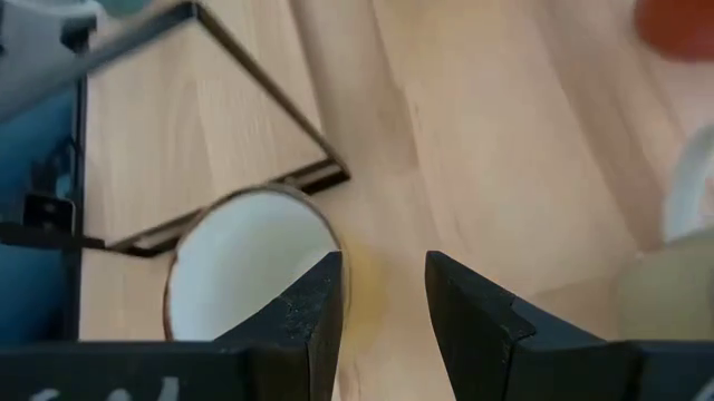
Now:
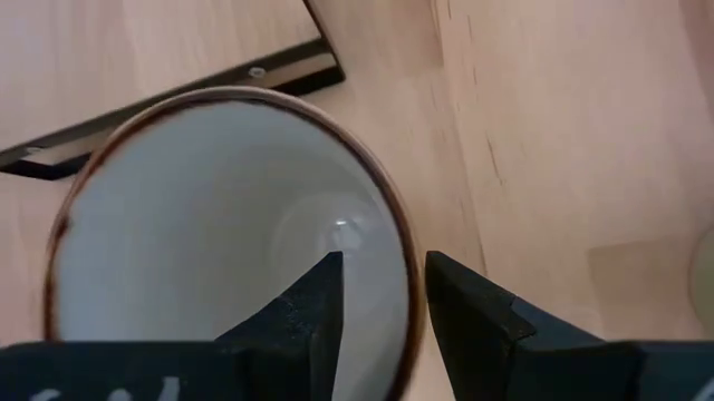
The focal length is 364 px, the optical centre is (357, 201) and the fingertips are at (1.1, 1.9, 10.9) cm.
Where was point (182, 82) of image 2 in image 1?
[242, 188]
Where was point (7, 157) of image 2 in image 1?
[127, 243]
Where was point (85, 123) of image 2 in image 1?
[178, 217]
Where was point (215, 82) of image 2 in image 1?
[259, 184]
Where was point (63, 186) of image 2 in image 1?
[154, 262]
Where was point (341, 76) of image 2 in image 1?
[346, 177]
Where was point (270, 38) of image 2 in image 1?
[297, 159]
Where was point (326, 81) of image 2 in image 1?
[335, 181]
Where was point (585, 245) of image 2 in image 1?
[533, 289]
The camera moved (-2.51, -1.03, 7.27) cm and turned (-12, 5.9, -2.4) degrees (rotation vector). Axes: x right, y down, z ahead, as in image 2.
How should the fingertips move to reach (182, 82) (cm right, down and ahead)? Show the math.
Same point in image 1: (242, 188)
Lens distortion: small
Corrected for the turn = (242, 188) rotated by (12, -5.9, 2.4) degrees = (197, 102)
Disparity in y = 102 - 82 = 20 px
Pixels from centre = 102 - 201 = -99 px
Depth = (focal length * move down - pixels from centre * move ahead) / disparity = (364 * (-1.03) - (-99) * 7.27) / 20 = (-374.92 - (-719.73)) / 20 = 344.81 / 20 = 17.2 cm
Right of the camera ~ -8.4 cm
Down from the camera ~ -5.7 cm
Offset = (right, down, depth) - fingertips = (-8.4, -5.7, 17.2) - (1.1, 1.9, 10.9) = (-9.5, -7.6, 6.3) cm
Between the fingers? no
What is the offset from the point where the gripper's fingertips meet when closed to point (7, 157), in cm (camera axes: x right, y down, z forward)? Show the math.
Same point in image 1: (127, 243)
Lens distortion: small
Corrected for the turn = (127, 243) rotated by (12, -5.9, 2.4) degrees = (70, 155)
Disparity in x = 70 - 7 = 63 px
Pixels from centre = 70 - 357 = -287 px
Depth = (focal length * move right - pixels from centre * move ahead) / disparity = (364 * (-2.51) - (-287) * 7.27) / 63 = (-913.64 - (-2086.49)) / 63 = 1172.85 / 63 = 18.6 cm
Right of the camera ~ -18.2 cm
Down from the camera ~ -2.3 cm
Offset = (right, down, depth) - fingertips = (-18.2, -2.3, 18.6) - (1.1, 1.9, 10.9) = (-19.3, -4.2, 7.7) cm
Between the fingers? no
